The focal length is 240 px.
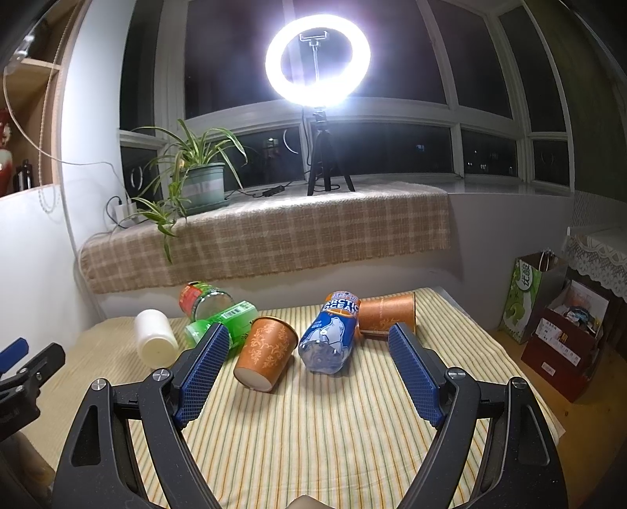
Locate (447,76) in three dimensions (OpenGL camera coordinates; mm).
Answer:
(831, 1102, -945)

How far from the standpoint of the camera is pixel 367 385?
265 mm

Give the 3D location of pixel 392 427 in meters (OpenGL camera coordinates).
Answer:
(0.089, -0.178, -0.201)

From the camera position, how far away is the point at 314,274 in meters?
0.49

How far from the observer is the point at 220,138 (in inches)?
41.05

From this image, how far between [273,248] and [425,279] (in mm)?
350

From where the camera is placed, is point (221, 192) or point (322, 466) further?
point (221, 192)

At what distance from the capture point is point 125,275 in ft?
1.50

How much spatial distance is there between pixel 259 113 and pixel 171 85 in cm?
56.0

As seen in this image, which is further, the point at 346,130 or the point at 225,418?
the point at 346,130

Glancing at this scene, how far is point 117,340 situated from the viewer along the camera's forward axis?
37.1 cm

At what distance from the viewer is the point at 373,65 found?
97.1cm

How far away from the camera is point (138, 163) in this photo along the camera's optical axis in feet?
2.70

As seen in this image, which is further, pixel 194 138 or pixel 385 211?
pixel 194 138

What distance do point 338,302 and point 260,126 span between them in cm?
102.9

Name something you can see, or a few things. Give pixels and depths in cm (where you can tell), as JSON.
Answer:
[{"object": "red-label bottle", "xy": [200, 298], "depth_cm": 36.3}, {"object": "green bottle", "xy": [223, 320]}]

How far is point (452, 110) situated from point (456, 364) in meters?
1.43

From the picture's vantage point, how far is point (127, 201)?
0.61m
